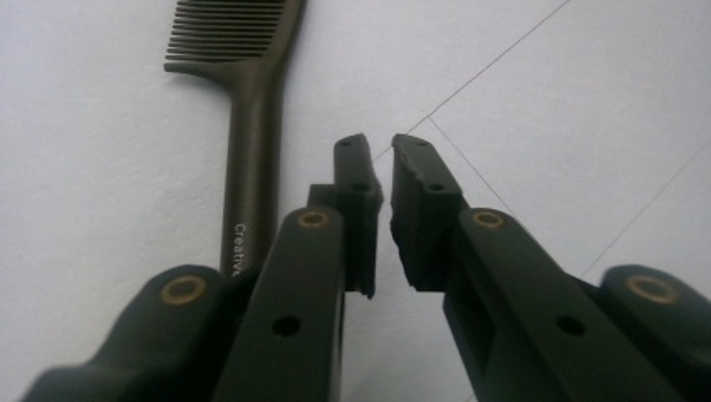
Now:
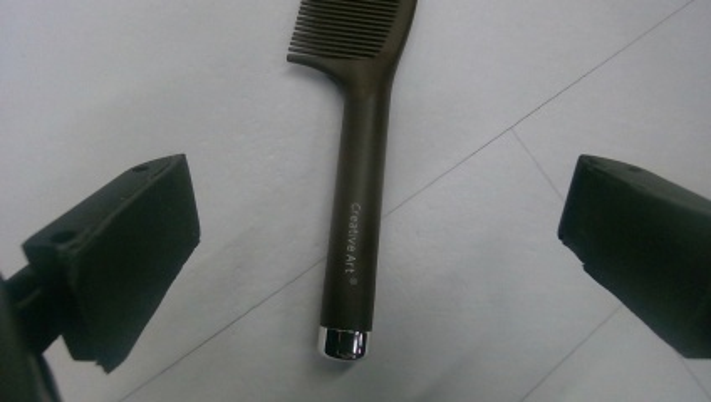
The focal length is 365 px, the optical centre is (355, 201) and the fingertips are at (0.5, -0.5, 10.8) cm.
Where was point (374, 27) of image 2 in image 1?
[260, 22]
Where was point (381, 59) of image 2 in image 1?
[269, 57]
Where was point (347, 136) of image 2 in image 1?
[235, 148]
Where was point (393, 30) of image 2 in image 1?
[281, 24]
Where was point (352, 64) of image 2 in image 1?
[237, 66]
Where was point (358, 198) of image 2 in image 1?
[244, 217]
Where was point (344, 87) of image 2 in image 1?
[229, 93]
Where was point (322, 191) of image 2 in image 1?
[218, 210]
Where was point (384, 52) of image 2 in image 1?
[273, 49]
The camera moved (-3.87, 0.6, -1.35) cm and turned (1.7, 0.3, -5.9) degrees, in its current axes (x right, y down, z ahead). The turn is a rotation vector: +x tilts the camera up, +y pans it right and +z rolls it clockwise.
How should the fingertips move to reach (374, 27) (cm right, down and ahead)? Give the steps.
Match in image 1: (260, 22)
Lens distortion: small
Without the rotation = (260, 22) rotated by (-1.7, -0.3, 5.9) degrees = (277, 26)
Shift in x = 277 - 374 = -97 px
Pixels from centre = 277 - 355 = -78 px
Depth = (focal length * move right - pixels from centre * move ahead) / shift = (365 * (-3.87) - (-78) * (-1.35)) / (-97) = (-1412.55 - 105.3) / (-97) = -1517.85 / (-97) = 15.6 cm
Right of the camera = (x - centre x) * depth / focal length = (374 - 355) * 15.6 / 365 = 0.8 cm
Down from the camera = (y - centre y) * depth / focal length = (27 - 201) * 15.6 / 365 = -7.4 cm
From the fingertips = (right, down, depth) - fingertips = (0.8, -7.4, 15.6) - (0.5, -0.5, 10.8) = (0.3, -6.9, 4.8) cm
Is that point where the fingertips would close? no
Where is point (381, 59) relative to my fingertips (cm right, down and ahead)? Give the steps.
Match in image 1: (269, 57)
Lens distortion: small
Without the rotation = (269, 57) rotated by (-1.7, -0.3, 5.9) degrees = (283, 61)
Shift in x = 283 - 381 = -98 px
Pixels from centre = 283 - 355 = -72 px
Depth = (focal length * move right - pixels from centre * move ahead) / shift = (365 * (-3.87) - (-72) * (-1.35)) / (-98) = (-1412.55 - 97.2) / (-98) = -1509.75 / (-98) = 15.4 cm
Right of the camera = (x - centre x) * depth / focal length = (381 - 355) * 15.4 / 365 = 1.1 cm
Down from the camera = (y - centre y) * depth / focal length = (59 - 201) * 15.4 / 365 = -6.0 cm
From the fingertips = (right, down, depth) - fingertips = (1.1, -6.0, 15.4) - (0.5, -0.5, 10.8) = (0.6, -5.5, 4.6) cm
Is that point where the fingertips would close? no
